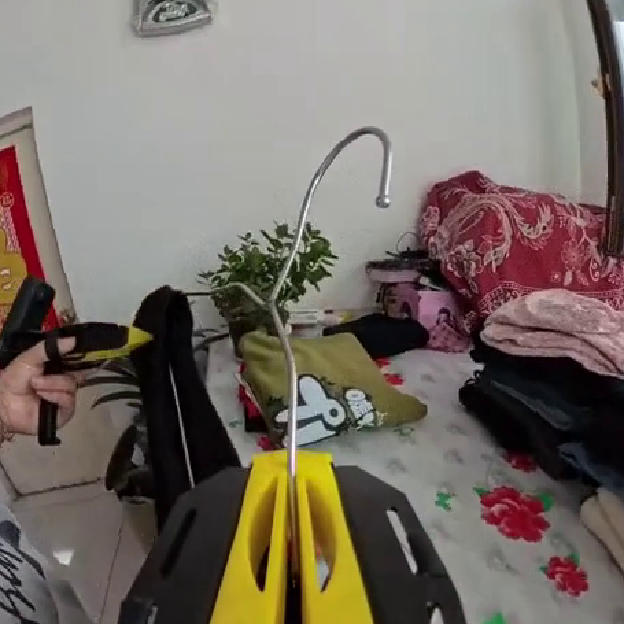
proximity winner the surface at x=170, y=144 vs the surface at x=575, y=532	surface at x=575, y=532
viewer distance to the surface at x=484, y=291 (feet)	4.2
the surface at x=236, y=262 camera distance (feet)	3.9
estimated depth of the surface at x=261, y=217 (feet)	5.1
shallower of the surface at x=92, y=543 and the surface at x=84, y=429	surface at x=92, y=543
